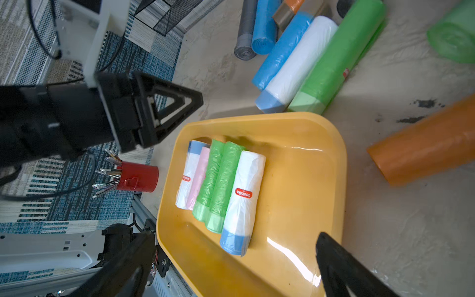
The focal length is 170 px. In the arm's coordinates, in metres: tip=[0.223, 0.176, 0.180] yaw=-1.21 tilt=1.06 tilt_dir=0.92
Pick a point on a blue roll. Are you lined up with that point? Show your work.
Blue roll: pixel (291, 37)
Going straight down, the gripper lands at: (328, 229)
Gap right in the image ≈ 0.007 m (as if seen from straight overhead; perspective puts the point's pixel left of the landing spot)
Gap up in the image ≈ 0.267 m
Image right, in the arm's axes = (cos(yaw), sin(yaw)) = (cos(-1.21), sin(-1.21)) = (0.353, -0.936)
Image up, in the arm's axes = (-sin(yaw), cos(yaw)) = (0.936, 0.353)
Move = gap right × image right + gap up × image up = 0.007 × (0.353, -0.936) + 0.267 × (0.936, 0.353) = (0.252, 0.088) m
Goal = tip + move = (0.223, 0.176) + (0.252, 0.088) = (0.475, 0.264) m
Length of the move = √(0.252² + 0.088²) = 0.267 m
Lined up (within 0.02 m)? 0.267 ≥ 0.02, so no
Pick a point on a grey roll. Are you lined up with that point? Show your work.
Grey roll: pixel (245, 53)
Going straight down, the gripper lands at: (328, 229)
Gap right in the image ≈ -0.102 m
Gap up in the image ≈ 0.335 m
Image right, in the arm's axes = (cos(yaw), sin(yaw)) = (cos(-1.21), sin(-1.21)) = (0.353, -0.936)
Image up, in the arm's axes = (-sin(yaw), cos(yaw)) = (0.936, 0.353)
Move = gap right × image right + gap up × image up = -0.102 × (0.353, -0.936) + 0.335 × (0.936, 0.353) = (0.278, 0.214) m
Goal = tip + move = (0.223, 0.176) + (0.278, 0.214) = (0.501, 0.390) m
Length of the move = √(0.278² + 0.214²) = 0.351 m
Lined up (within 0.02 m)? 0.351 ≥ 0.02, so no
